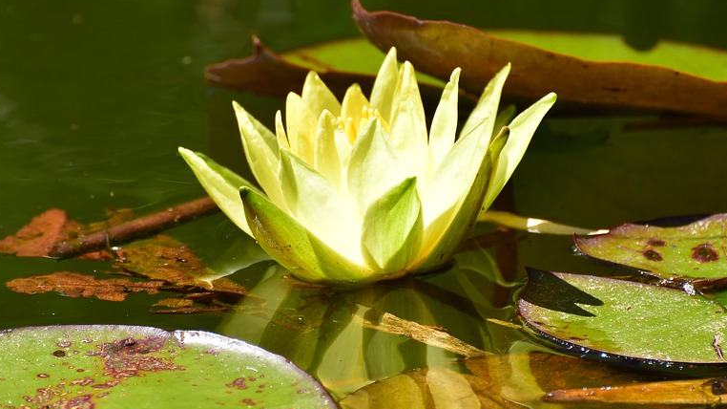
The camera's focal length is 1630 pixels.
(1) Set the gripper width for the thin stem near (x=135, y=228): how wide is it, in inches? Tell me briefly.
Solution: The thin stem near (x=135, y=228): about 0.3 in.
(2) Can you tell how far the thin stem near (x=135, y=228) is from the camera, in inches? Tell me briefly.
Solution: Estimated at 22.0 in.
